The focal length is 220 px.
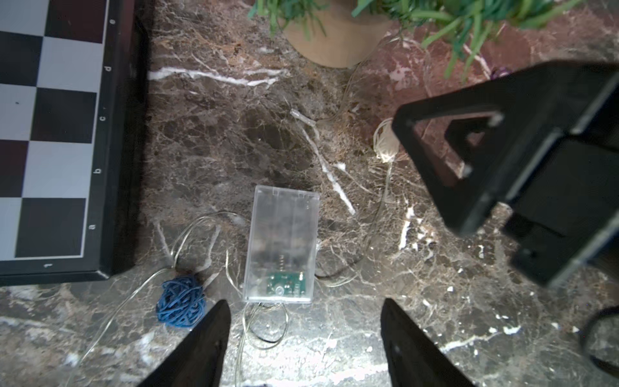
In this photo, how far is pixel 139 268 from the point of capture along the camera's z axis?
15.7cm

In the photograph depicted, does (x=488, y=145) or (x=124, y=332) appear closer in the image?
(x=488, y=145)

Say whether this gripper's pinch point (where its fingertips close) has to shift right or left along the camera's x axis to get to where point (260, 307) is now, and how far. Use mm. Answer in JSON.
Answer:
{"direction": "left", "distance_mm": 35}

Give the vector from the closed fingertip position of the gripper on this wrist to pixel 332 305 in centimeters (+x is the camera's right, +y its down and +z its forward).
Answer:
(2.4, 4.2, 8.6)

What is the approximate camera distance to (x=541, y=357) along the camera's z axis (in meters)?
0.22

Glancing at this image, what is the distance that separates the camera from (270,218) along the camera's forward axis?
0.17m

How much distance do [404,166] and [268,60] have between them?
158 millimetres

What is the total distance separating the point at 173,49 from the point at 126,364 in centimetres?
22.4

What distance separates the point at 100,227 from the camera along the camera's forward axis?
0.13m

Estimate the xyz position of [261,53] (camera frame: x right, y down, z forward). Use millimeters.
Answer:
(-38, -113, 195)

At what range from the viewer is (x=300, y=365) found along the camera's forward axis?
6.73 inches

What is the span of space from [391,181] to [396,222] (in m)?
0.04

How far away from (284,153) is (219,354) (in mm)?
137

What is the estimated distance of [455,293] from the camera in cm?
20.6

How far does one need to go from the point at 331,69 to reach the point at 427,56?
0.11 metres

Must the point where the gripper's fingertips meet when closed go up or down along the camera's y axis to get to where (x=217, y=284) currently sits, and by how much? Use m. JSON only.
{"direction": "down", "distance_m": 0.018}

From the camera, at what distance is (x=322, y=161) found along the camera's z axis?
19.4cm

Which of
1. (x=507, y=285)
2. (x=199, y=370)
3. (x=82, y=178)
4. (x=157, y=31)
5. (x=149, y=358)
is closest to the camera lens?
(x=199, y=370)

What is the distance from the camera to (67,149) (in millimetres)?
131

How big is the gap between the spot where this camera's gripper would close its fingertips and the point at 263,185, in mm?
93

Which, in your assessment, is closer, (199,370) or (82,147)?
(199,370)

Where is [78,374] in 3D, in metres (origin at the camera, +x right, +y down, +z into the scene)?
(-0.149, 0.116, 0.143)

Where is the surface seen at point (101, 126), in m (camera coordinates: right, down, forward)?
(-0.128, -0.036, 0.137)

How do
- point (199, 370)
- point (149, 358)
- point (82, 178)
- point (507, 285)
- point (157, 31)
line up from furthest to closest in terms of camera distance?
point (507, 285) → point (157, 31) → point (149, 358) → point (82, 178) → point (199, 370)

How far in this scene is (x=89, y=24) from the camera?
0.466 feet

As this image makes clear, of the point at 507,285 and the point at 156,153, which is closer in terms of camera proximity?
the point at 156,153

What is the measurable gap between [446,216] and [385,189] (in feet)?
0.34
